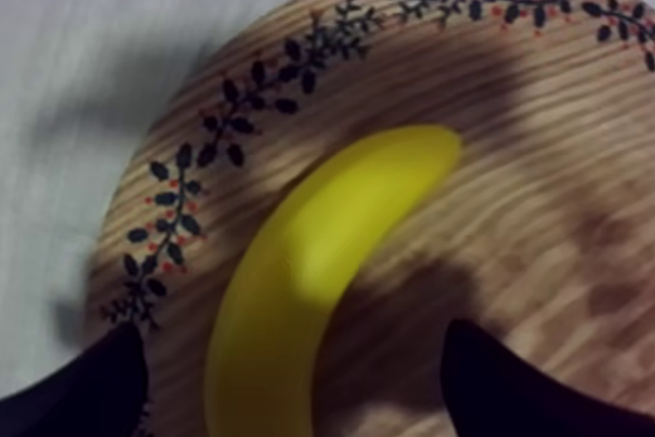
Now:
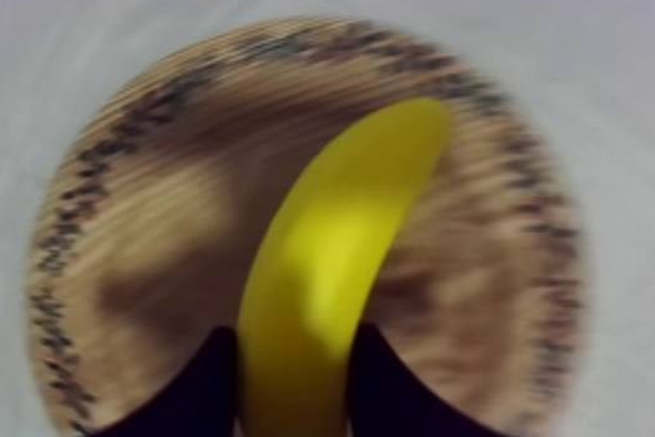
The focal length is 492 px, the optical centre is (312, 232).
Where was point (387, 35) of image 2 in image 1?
out of view
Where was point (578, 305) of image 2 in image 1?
out of view
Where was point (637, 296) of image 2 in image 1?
out of view
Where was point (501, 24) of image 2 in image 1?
out of view
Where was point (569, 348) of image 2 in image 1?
out of view
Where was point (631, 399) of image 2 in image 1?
out of view
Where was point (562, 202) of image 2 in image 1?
out of view
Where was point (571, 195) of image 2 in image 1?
out of view
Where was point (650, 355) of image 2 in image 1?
out of view
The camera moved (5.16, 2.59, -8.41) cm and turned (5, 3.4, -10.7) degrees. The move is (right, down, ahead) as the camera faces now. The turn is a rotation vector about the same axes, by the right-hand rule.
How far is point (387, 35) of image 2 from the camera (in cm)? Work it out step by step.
In image 1: out of view, so can't triangulate
Depth ≈ 24.2 cm
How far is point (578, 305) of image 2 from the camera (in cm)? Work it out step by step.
In image 1: out of view, so can't triangulate
Depth ≈ 24.1 cm
